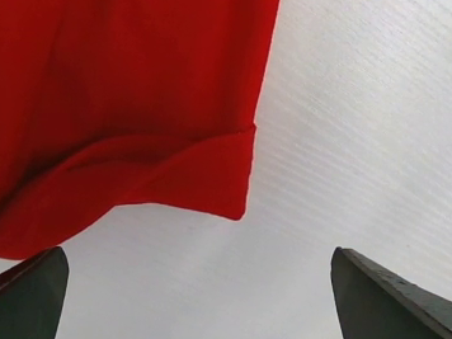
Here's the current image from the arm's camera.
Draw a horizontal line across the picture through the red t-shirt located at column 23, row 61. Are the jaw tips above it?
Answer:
No.
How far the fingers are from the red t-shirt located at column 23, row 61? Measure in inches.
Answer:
3.8 in.
